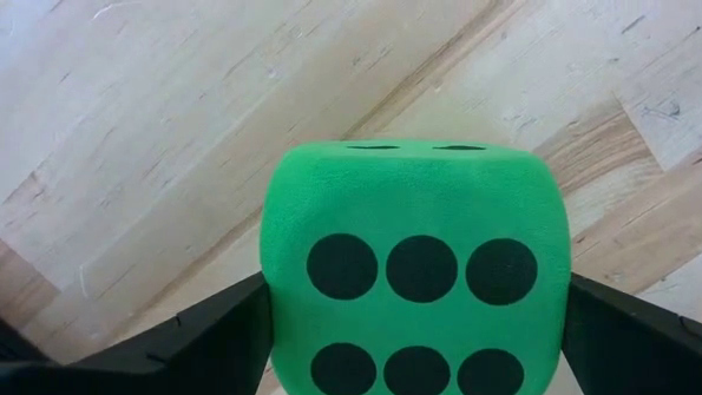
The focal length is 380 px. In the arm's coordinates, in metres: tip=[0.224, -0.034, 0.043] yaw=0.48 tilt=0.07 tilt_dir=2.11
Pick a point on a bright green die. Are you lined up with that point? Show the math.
Bright green die: at (414, 294)
Where the gripper would land: (416, 282)
Gap right in the image ≈ -0.003 m
Gap up in the image ≈ 0.006 m (as if seen from straight overhead; perspective puts the point's pixel below the landing spot)
Image right, in the arm's axes = (cos(yaw), sin(yaw)) = (cos(0.48), sin(0.48)) = (0.887, 0.462)
Image up, in the arm's axes = (-sin(yaw), cos(yaw)) = (-0.462, 0.887)
Move = gap right · image right + gap up · image up = -0.003 · (0.887, 0.462) + 0.006 · (-0.462, 0.887) = (-0.005, 0.004) m
New position = tip + move = (0.224, -0.034) + (-0.005, 0.004) = (0.219, -0.030) m
Distance to move = √((-0.005)² + 0.004²) = 0.006 m
Lined up (within 0.02 m)? 0.006 < 0.02, so yes
